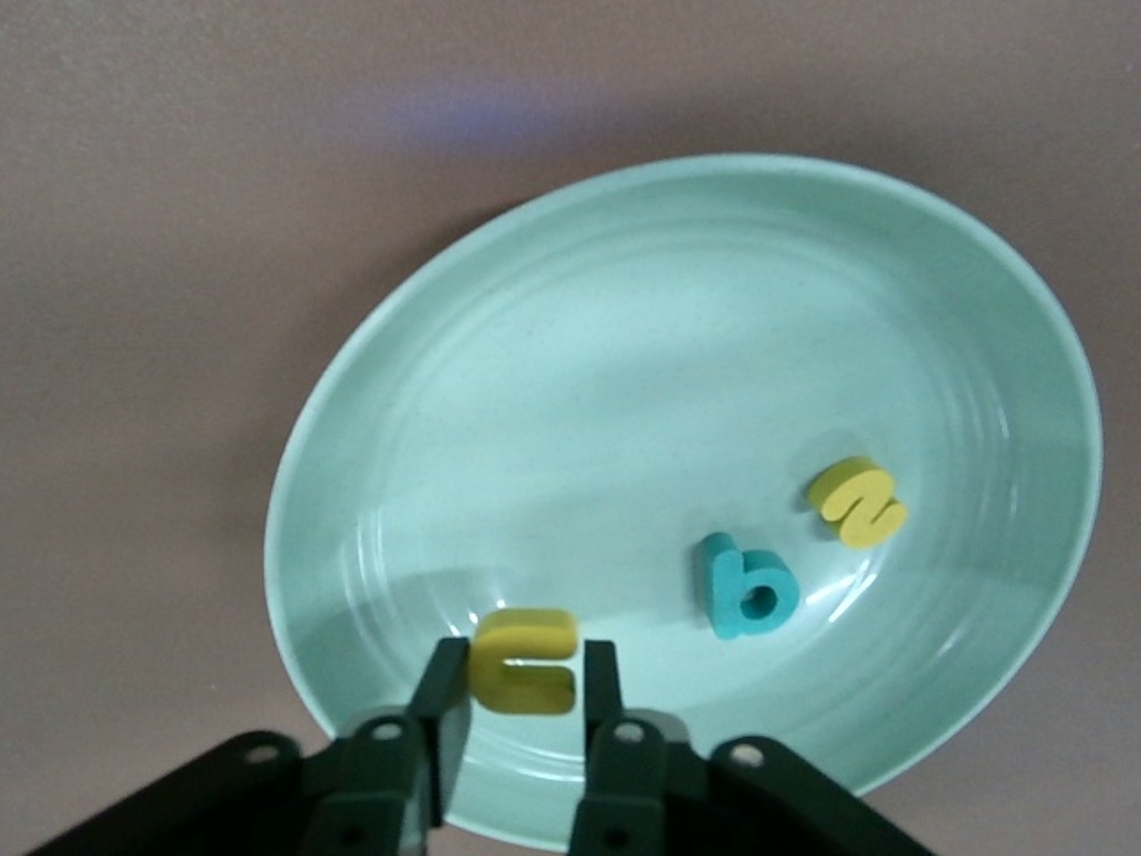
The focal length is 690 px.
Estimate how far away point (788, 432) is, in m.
0.174
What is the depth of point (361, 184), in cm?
14.1
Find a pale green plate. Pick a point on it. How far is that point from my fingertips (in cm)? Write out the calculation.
Where the fingertips would meet: pixel (529, 682), depth ≈ 16.4 cm
Pale green plate: pixel (615, 378), depth ≈ 16.2 cm
Forward = object depth - fingertip depth = 16.2 - 16.4 = -0.2 cm
Right of the fingertips ≈ 2.0 cm
Down from the fingertips ≈ -7.2 cm
Distance = sqrt(forward^2 + right^2 + down^2) = sqrt((-0.2)^2 + 2.0^2 + (-7.2)^2) = 7.5 cm
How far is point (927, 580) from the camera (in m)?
0.192
